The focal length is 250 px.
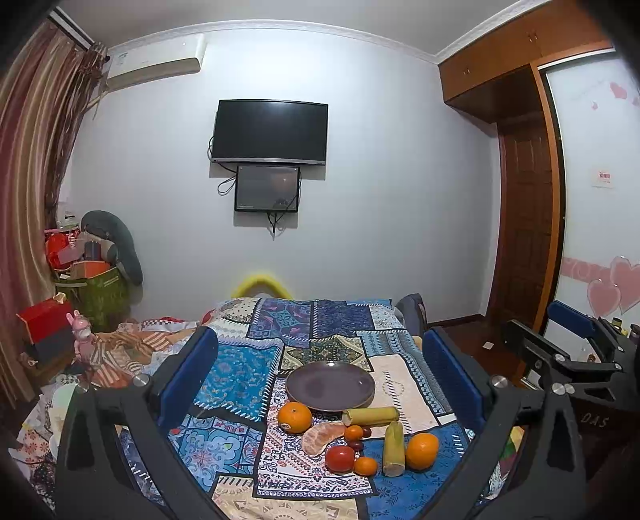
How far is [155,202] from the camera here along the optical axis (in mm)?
1316

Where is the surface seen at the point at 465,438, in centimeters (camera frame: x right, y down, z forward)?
(26.4, 33.1, 30.1)

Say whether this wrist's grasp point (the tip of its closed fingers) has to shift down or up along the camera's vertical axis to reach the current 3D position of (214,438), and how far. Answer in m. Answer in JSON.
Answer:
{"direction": "down", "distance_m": 0.263}

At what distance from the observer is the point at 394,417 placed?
0.375 meters

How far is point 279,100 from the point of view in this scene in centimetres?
131.6

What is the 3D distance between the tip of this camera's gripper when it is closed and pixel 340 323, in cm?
68.8

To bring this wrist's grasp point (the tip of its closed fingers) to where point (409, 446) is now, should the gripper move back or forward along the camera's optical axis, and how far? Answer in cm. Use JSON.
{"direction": "forward", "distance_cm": 15.1}

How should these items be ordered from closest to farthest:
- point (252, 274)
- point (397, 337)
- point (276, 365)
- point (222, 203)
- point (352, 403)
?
point (352, 403)
point (276, 365)
point (397, 337)
point (222, 203)
point (252, 274)

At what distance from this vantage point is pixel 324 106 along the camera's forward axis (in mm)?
1380

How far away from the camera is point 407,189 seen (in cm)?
166.6

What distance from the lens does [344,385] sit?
0.495 meters

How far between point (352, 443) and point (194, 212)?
1.494 meters

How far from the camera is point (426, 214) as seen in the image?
5.689 ft

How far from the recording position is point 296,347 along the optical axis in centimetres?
67.1

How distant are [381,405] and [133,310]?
5.847 feet

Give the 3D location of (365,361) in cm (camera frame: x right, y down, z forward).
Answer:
(11.7, 27.7, 60.8)

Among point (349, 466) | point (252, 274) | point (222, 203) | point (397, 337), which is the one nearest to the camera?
point (349, 466)

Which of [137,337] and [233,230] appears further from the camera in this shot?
[233,230]

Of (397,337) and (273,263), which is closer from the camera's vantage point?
(397,337)

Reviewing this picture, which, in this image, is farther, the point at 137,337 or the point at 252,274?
the point at 252,274

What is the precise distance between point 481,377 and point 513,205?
91.53 inches

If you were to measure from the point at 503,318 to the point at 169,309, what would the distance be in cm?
273.2

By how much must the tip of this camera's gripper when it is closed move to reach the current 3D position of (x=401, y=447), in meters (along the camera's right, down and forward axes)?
(0.127, 0.262, 0.156)

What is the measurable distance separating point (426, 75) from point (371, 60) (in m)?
0.524

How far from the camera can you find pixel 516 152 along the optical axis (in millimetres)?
1513

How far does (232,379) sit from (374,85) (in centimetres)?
193.2

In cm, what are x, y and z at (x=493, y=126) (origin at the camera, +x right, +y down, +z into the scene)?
(168.4, -128.0, 170.1)
